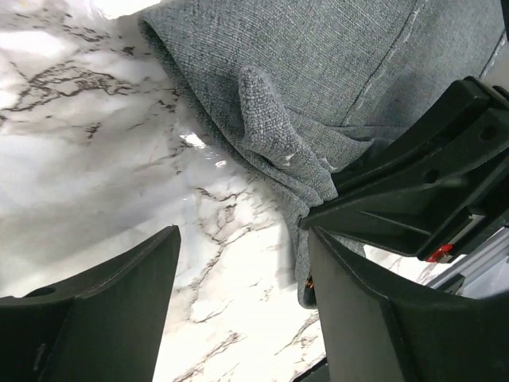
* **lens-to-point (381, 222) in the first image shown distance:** 20.2 cm.
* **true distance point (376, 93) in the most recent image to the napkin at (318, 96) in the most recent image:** 5.3 cm.
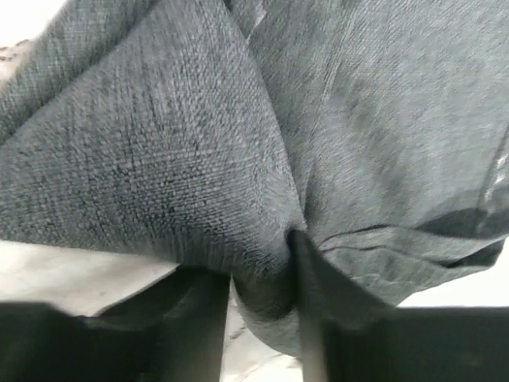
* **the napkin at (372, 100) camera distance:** 14.7 cm.
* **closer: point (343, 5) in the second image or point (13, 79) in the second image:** Point (13, 79) in the second image.
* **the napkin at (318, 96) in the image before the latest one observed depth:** 18.4 cm.
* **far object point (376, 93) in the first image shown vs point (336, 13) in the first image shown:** Point (376, 93) in the first image shown.
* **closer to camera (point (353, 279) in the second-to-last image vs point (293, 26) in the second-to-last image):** Point (353, 279) in the second-to-last image.
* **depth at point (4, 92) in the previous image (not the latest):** 11.1 cm.
